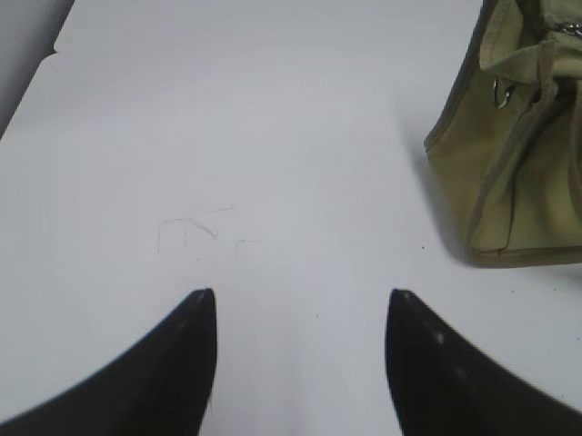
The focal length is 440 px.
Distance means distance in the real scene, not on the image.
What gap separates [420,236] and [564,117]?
169 mm

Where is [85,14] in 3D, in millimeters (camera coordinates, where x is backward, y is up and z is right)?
(-772, 327, -356)

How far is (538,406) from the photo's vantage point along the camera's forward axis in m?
0.07

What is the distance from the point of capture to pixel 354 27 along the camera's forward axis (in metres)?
0.73

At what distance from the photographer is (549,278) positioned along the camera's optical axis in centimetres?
40.9

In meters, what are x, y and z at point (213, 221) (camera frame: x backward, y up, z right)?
(-0.462, -0.017, -0.083)

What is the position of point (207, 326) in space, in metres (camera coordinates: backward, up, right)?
(-0.107, -0.029, -0.020)

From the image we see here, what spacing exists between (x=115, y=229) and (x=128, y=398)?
418 mm

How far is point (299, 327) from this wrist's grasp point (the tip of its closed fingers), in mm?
272

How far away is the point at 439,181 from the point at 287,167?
167 millimetres

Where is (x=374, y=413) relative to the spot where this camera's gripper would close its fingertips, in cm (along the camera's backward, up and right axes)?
(-21.5, -12.3, 5.8)

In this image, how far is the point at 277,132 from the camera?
1.822ft

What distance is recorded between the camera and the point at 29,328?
38.7 centimetres

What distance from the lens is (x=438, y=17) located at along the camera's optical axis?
2.435 feet

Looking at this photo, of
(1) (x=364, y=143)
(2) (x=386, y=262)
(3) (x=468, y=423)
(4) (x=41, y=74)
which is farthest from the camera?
(4) (x=41, y=74)

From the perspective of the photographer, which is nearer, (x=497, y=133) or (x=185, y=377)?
(x=185, y=377)

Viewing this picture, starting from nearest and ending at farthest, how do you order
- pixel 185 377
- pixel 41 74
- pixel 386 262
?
1. pixel 185 377
2. pixel 386 262
3. pixel 41 74

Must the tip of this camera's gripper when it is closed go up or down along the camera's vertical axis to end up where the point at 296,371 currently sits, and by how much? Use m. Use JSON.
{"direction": "down", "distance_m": 0.100}

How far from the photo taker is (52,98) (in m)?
0.61

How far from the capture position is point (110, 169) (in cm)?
51.7

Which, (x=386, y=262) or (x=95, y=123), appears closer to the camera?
(x=386, y=262)

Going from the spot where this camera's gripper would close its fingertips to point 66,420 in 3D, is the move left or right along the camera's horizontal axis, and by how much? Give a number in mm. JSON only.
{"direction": "left", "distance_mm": 34}

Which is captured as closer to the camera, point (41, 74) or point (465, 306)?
point (465, 306)

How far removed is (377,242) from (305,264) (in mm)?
77

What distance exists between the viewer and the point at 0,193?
0.49 metres

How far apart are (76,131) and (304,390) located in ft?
1.40

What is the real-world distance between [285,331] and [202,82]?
0.40 m
